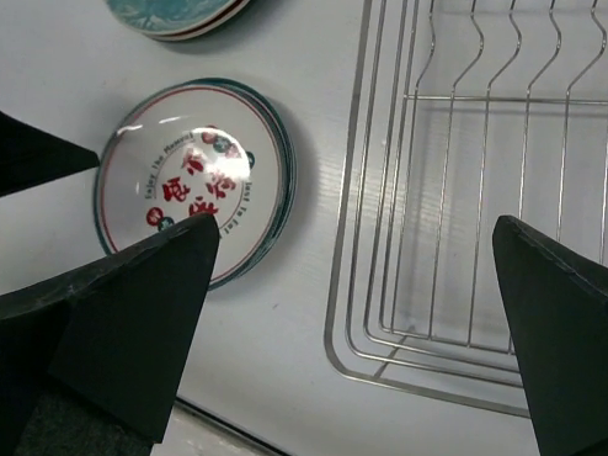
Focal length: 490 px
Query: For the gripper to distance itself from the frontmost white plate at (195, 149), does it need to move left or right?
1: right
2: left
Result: 1: right
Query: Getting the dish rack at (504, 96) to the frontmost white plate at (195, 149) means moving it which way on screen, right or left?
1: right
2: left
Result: 2: left
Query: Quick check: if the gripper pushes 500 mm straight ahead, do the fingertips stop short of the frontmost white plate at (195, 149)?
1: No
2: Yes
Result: 1: No
